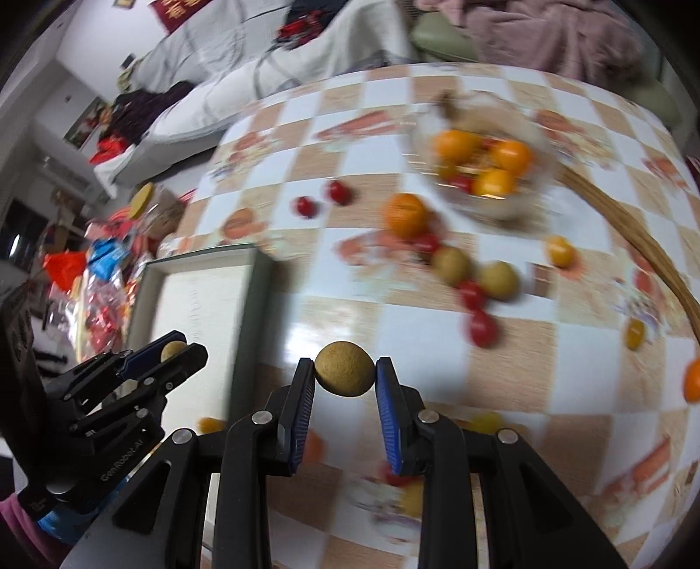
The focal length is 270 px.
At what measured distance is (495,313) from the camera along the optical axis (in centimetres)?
16.5

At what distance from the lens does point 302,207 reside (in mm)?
239

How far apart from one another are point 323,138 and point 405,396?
305mm

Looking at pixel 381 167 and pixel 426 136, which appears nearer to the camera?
pixel 426 136

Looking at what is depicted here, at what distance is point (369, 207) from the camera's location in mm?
229

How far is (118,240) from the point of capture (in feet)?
1.951

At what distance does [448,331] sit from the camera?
0.174 meters

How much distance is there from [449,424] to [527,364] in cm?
12.1

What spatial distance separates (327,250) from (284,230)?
57 millimetres

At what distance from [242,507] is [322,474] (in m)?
0.157

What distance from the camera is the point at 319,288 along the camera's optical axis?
0.221 metres

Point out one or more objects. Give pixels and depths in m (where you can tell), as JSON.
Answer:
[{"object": "bowl", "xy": [483, 166], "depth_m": 0.174}, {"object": "wooden stick", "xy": [634, 236]}]

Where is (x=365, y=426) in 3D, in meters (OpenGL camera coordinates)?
(0.016, -0.090, -0.173)

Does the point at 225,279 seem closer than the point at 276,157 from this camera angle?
Yes

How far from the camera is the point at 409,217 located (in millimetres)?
181

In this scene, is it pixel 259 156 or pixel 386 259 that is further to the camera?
pixel 259 156

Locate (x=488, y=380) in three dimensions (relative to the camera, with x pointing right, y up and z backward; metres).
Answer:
(0.096, -0.054, -0.154)

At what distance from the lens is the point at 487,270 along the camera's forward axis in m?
0.158
